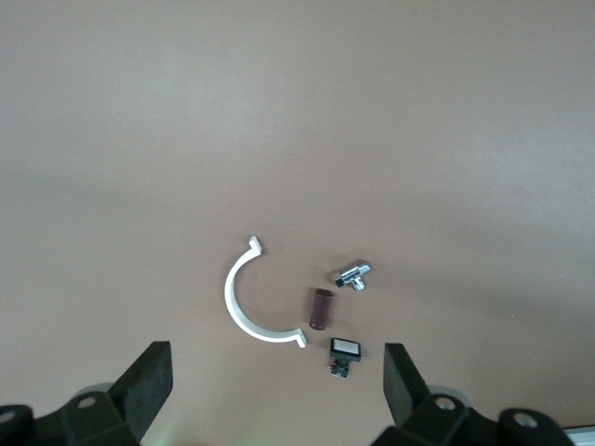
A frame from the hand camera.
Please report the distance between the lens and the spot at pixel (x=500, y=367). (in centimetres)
59.8
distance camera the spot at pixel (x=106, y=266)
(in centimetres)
62.0
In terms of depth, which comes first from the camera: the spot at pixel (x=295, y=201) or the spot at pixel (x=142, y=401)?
spot at pixel (x=142, y=401)
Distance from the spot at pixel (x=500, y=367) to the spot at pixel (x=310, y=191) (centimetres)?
43.2
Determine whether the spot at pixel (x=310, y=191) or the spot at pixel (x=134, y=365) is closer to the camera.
spot at pixel (x=134, y=365)
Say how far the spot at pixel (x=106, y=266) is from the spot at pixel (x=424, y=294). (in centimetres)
54.0
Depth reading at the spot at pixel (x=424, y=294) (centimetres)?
58.3
